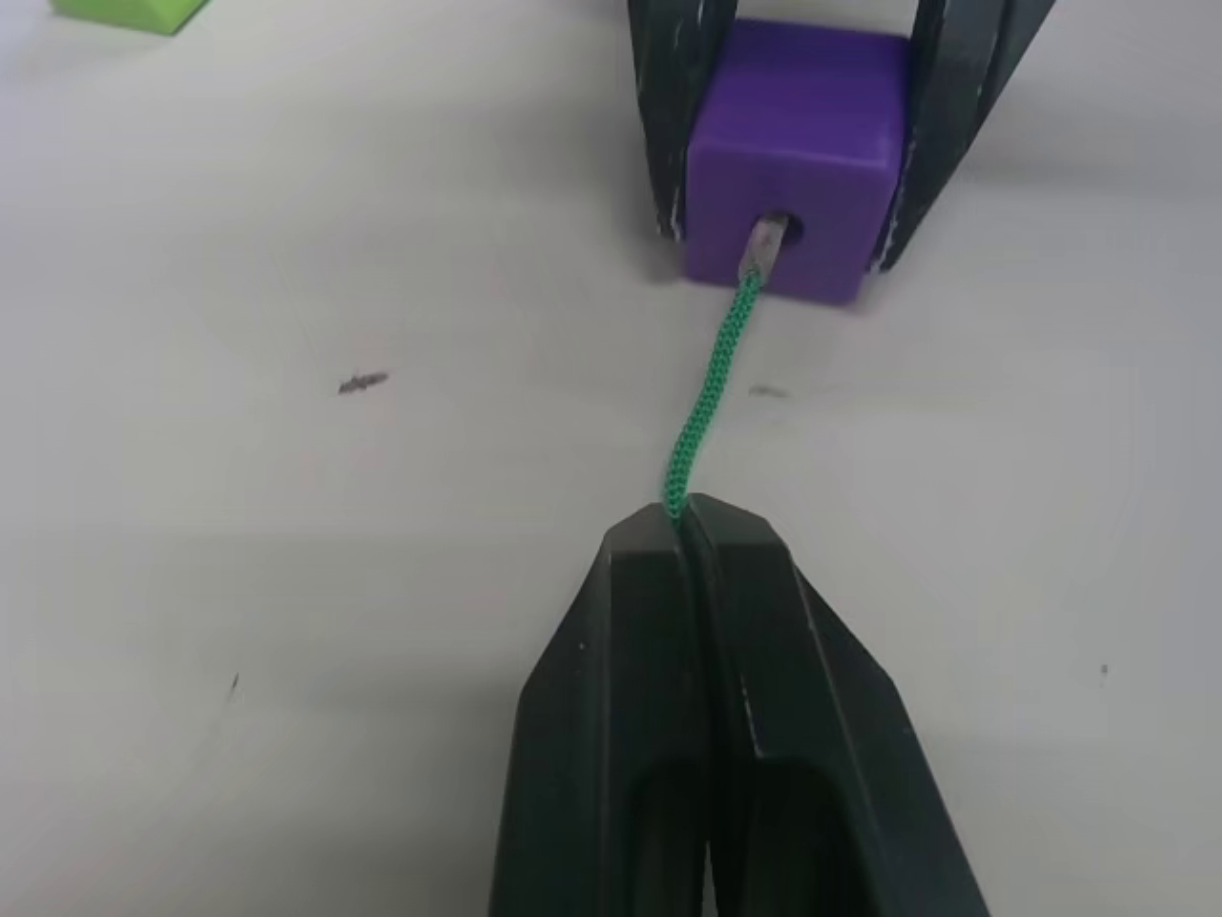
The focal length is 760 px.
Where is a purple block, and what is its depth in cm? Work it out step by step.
Position in the image: (799, 128)
Edge pixels: (690, 144), (898, 174)
Size in pixels = sqrt((898 - 690)^2 + (174 - 144)^2) = 210 px
True size: about 2.8 cm
Distance = focal length * true size / size in pixels = 760 * 2.8 / 210 = 10.1 cm
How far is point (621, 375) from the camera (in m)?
0.119
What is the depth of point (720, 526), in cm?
8.1
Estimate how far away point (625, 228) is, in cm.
13.3
